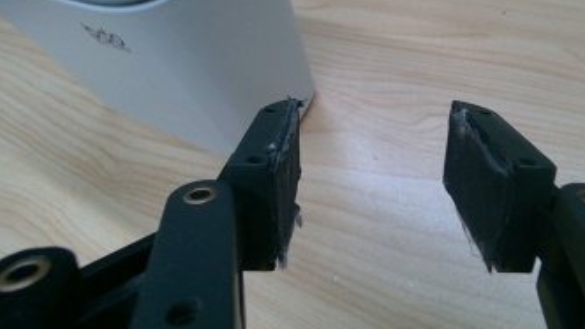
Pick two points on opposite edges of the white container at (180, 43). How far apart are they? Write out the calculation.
Physical size ≈ 13.6 cm
Edges: (22, 30), (296, 30)
Size in the image = 296 - 22 = 274 px
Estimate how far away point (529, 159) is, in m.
0.073
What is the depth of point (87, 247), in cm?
19.8
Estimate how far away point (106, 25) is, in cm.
13.2
